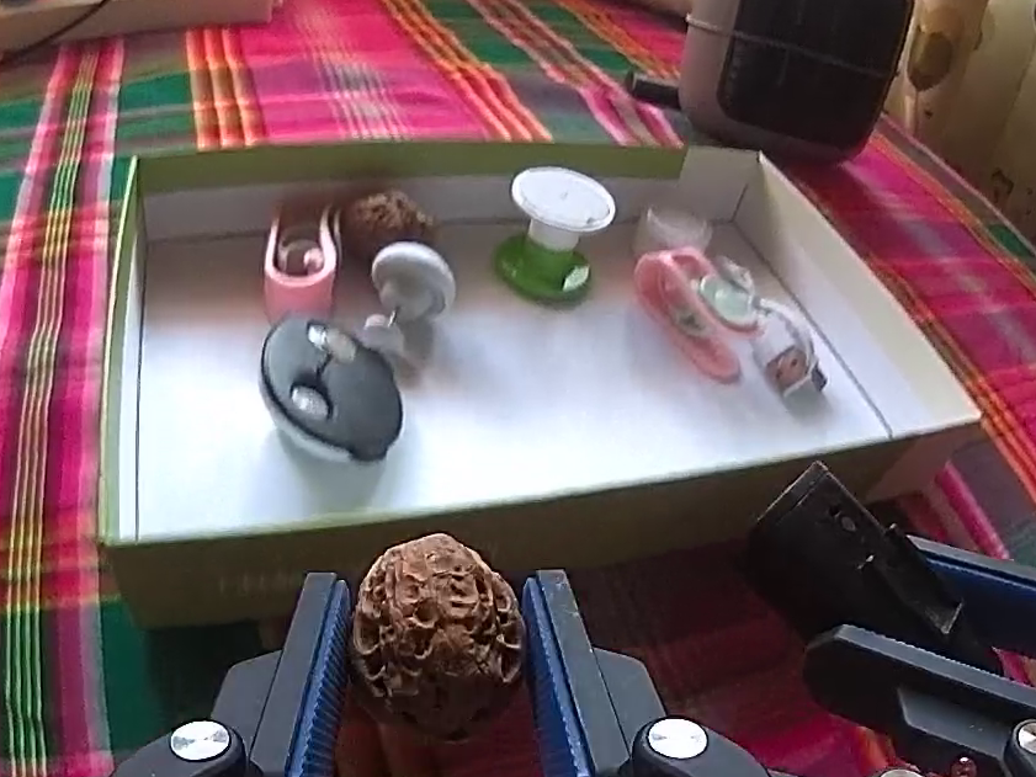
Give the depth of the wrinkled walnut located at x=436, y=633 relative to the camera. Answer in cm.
10.0 cm
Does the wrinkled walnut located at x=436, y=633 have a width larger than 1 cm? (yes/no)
yes
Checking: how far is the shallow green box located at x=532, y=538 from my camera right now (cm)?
15.9 cm
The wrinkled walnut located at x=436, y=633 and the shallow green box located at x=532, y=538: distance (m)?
0.062 m
